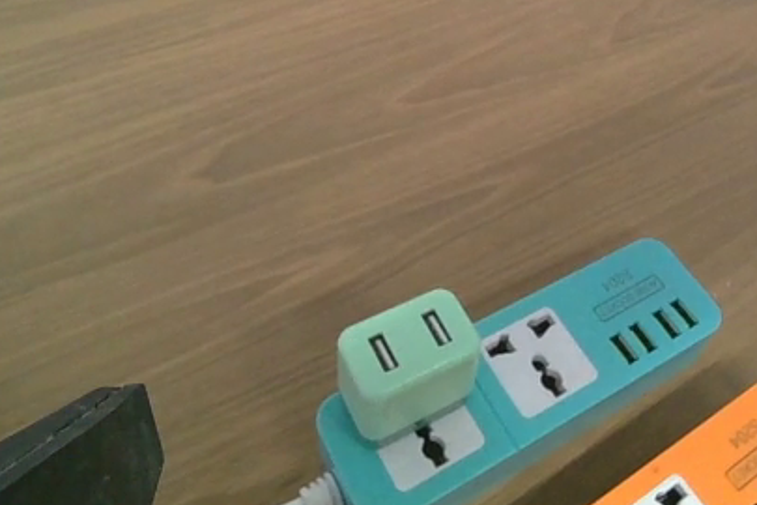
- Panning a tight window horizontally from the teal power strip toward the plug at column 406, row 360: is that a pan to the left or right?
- Left.
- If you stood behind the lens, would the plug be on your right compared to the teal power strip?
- No.
